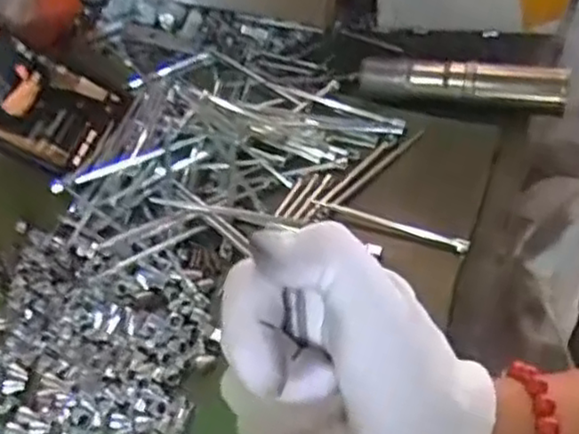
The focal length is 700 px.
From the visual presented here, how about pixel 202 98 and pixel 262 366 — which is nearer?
pixel 262 366

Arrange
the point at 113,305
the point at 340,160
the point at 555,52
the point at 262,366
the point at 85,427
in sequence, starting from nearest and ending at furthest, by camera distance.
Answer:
the point at 262,366 → the point at 85,427 → the point at 113,305 → the point at 340,160 → the point at 555,52

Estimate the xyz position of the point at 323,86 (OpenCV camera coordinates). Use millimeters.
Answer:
(21, -81, 439)

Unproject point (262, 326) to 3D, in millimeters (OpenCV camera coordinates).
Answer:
(-9, 39, 249)

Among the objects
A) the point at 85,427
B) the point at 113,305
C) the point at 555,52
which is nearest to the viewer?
the point at 85,427

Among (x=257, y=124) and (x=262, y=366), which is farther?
(x=257, y=124)

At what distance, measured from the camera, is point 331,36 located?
1.556 feet

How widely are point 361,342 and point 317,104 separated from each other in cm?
20.9

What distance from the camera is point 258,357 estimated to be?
24.6cm

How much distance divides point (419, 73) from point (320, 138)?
73 millimetres

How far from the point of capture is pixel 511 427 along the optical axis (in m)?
0.27

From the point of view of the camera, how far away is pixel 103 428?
12.51 inches

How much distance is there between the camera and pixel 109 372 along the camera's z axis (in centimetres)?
33.4

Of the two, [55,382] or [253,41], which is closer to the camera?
[55,382]

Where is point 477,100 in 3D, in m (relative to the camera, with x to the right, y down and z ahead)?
(0.112, -0.069, 0.419)

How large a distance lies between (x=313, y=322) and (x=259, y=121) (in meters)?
0.17

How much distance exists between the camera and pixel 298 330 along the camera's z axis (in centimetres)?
27.0

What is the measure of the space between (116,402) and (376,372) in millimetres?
134

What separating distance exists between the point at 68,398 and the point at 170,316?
0.06 m

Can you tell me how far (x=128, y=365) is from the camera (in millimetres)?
334

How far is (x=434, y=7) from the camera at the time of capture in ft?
1.48

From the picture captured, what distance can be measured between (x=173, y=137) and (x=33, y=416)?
0.17 m

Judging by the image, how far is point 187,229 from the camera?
14.90 inches
